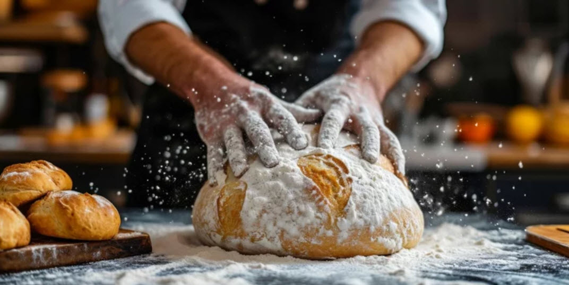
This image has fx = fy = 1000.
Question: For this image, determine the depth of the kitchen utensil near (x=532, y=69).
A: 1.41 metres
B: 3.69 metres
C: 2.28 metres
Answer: C

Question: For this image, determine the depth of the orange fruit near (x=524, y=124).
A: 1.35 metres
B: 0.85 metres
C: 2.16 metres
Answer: C

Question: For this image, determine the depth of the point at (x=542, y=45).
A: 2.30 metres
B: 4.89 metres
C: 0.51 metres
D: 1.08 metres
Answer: A

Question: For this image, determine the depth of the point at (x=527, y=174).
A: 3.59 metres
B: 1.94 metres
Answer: B

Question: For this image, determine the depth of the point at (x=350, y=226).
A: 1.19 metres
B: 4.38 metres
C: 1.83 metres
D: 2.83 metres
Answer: A

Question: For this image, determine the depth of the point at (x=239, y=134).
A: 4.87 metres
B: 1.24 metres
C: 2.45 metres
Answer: B

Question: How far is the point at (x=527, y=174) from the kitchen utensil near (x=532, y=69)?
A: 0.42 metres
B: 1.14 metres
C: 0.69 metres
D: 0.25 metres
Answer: A

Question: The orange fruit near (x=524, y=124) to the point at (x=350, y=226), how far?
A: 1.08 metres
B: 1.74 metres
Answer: A

